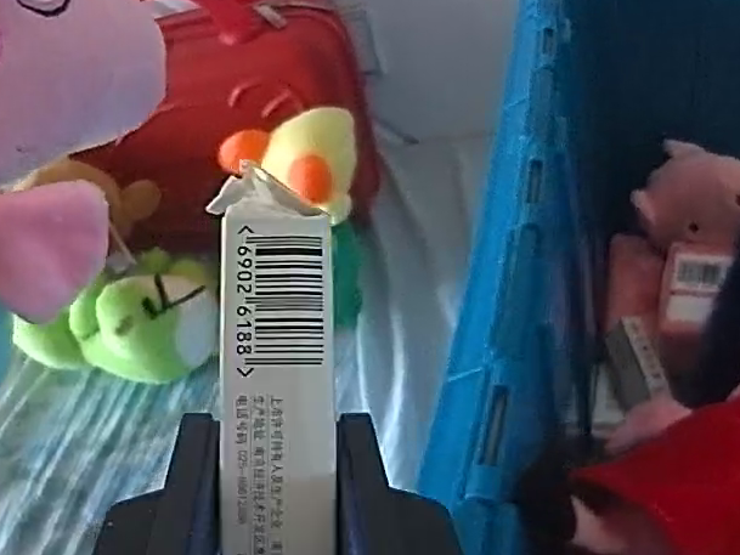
Q: Taking depth into account, what's the distance between the red case at column 253, row 60 and the barcode at column 287, row 290?
1) 551 millimeters
2) 1153 millimeters
A: 1) 551 millimeters
Q: What is the true length of the barcode at column 287, row 290, not its size in pixels?
1) 19 millimeters
2) 42 millimeters
A: 1) 19 millimeters
Q: Looking at this photo, what's the depth of the barcode at column 287, row 290?
1) 60 millimeters
2) 112 millimeters
3) 386 millimeters
4) 208 millimeters
A: 2) 112 millimeters
Q: I need the width of the barcode at column 287, row 290. No need to be exact.
A: 11 millimeters
